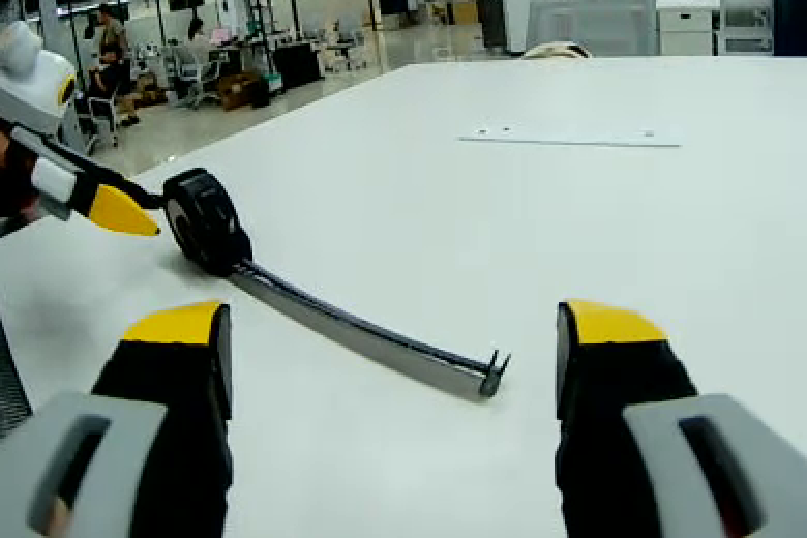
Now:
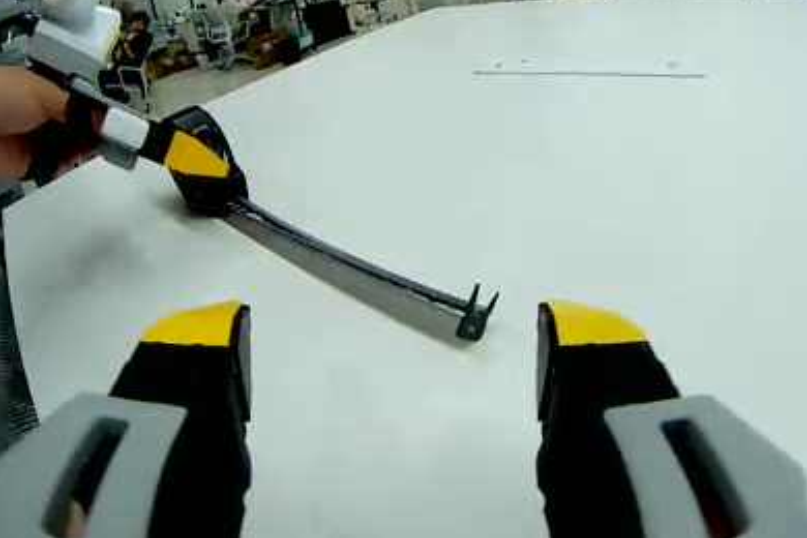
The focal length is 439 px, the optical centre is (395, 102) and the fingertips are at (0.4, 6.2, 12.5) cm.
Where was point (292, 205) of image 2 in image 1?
[299, 271]
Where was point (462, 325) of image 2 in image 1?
[483, 385]
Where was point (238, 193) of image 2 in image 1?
[243, 255]
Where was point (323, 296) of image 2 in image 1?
[337, 357]
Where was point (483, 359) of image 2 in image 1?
[499, 409]
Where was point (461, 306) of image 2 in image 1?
[481, 369]
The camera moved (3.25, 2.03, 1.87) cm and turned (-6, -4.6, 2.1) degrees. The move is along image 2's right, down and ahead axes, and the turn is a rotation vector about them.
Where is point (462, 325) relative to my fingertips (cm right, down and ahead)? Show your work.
Match in image 1: (483, 385)
Lens distortion: too large to triangulate
Estimated depth ≈ 17.2 cm
Right of the camera ≈ 2.9 cm
Down from the camera ≈ 9.7 cm
From the fingertips = (right, down, depth) − fingertips = (2.9, 9.7, 17.2) − (0.4, 6.2, 12.5) = (2.5, 3.5, 4.7) cm
Between the fingers? no
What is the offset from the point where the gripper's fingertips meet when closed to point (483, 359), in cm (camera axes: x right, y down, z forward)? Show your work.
Match in image 1: (499, 409)
Lens distortion: too large to triangulate
Estimated depth ≈ 16.7 cm
Right of the camera ≈ 3.8 cm
Down from the camera ≈ 11.3 cm
From the fingertips = (right, down, depth) − fingertips = (3.8, 11.3, 16.7) − (0.4, 6.2, 12.5) = (3.4, 5.1, 4.2) cm
Between the fingers? no
